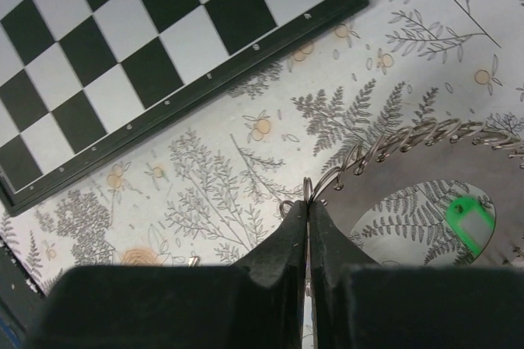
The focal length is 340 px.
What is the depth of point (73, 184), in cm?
27.6
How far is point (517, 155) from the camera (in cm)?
17.3
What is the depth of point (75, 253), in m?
0.289
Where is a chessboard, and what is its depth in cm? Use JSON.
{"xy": [111, 50], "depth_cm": 22.1}
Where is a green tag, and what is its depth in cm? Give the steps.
Location: (470, 221)
Endpoints: (451, 203), (487, 241)
Apparent span = √((487 - 451)² + (241 - 203)²) = 52 px
Real span ≈ 3.0 cm
Distance = focal length · real span / apparent span = 340 · 3.0 / 52 = 19.6 cm
